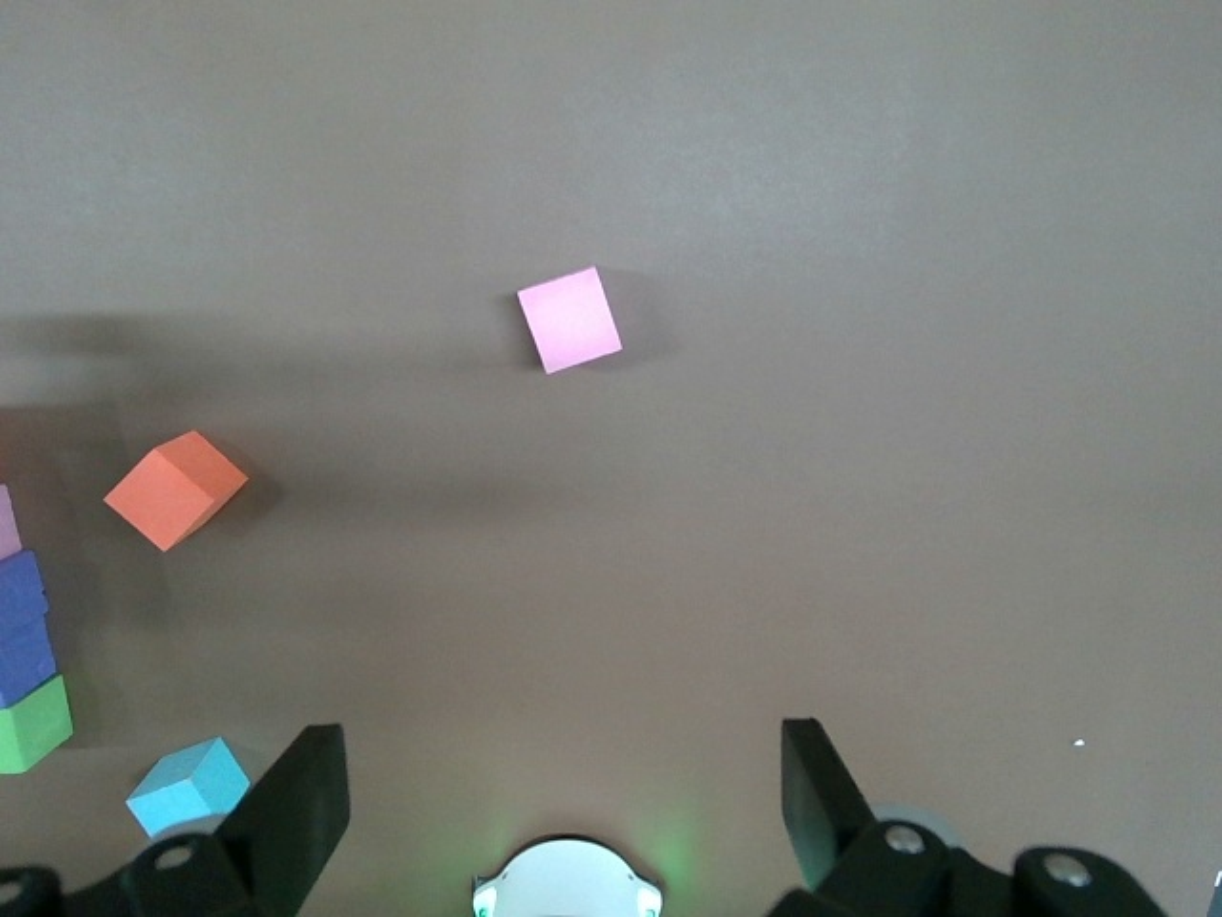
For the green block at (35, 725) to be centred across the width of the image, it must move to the right.
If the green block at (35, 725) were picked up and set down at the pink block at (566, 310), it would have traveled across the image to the right.
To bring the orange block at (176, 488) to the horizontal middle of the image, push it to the right.
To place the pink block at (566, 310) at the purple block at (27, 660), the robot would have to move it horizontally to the left in the image.
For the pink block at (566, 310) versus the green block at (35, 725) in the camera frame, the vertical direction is up.
